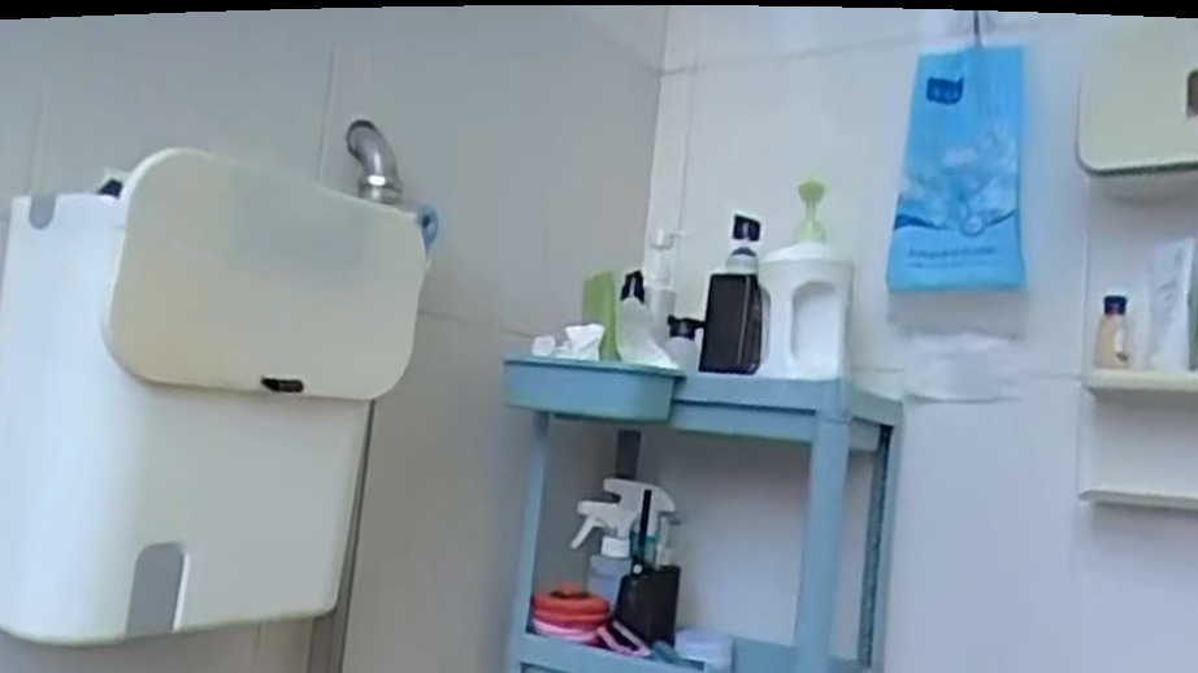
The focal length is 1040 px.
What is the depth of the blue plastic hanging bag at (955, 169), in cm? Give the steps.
Endpoints: (953, 49), (956, 290)
True size ≈ 26.9 cm
Size in pixels = √((956 - 953)² + (290 - 49)²) = 241 px
Distance = focal length · true size / size in pixels = 1040 · 26.9 / 241 = 116.1 cm
